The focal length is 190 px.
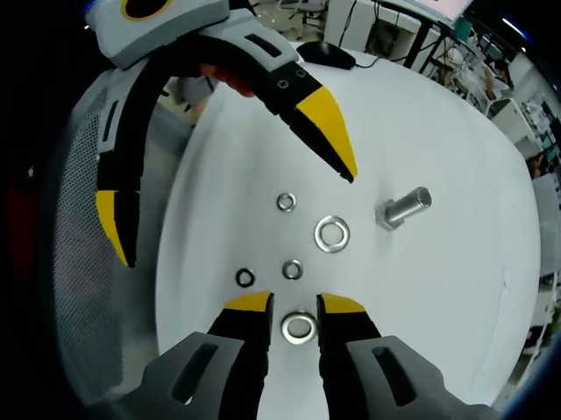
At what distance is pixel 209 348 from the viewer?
0.050 m

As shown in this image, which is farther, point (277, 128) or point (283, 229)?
point (277, 128)

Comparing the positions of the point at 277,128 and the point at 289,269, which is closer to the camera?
the point at 289,269

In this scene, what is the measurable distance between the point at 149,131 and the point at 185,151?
0.058 metres

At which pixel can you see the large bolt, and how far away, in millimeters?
(403, 208), 138 millimeters

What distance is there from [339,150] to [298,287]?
0.126 meters

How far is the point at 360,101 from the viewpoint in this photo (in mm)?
224

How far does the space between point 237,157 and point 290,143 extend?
6.2 cm

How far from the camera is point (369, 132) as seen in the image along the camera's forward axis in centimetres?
20.9

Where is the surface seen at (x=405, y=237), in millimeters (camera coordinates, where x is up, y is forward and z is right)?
(-26, 176, 131)

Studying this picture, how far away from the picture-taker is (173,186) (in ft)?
0.632

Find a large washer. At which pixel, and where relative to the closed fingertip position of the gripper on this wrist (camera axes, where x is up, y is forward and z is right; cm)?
(298, 326), offset (-4.7, 3.0, 0.7)

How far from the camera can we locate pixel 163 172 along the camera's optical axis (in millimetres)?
196

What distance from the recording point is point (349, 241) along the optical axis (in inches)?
6.91

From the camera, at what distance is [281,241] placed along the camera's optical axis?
17.6 centimetres

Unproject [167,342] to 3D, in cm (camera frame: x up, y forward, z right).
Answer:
(-15.3, 14.6, -14.2)

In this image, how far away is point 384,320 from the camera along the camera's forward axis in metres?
0.154

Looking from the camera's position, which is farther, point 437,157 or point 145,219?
point 437,157

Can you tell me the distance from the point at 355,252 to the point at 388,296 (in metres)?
0.063
